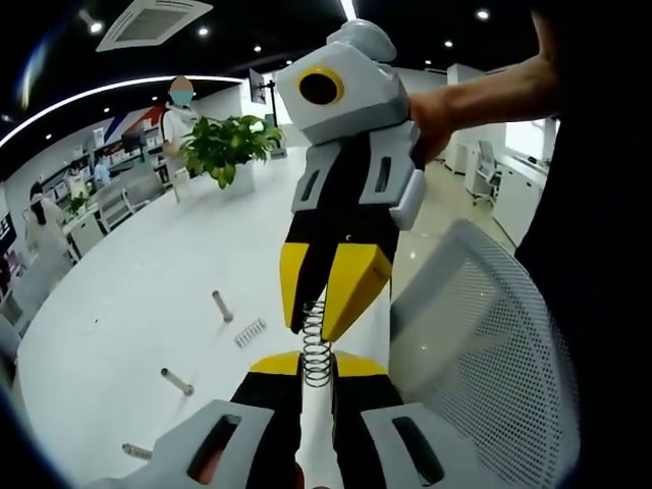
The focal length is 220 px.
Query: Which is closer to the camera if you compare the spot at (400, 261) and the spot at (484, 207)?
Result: spot at (400, 261)
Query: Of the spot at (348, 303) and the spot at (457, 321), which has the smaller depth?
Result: spot at (348, 303)
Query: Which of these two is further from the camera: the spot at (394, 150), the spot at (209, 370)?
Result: spot at (209, 370)
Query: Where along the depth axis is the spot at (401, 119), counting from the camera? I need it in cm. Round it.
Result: 11
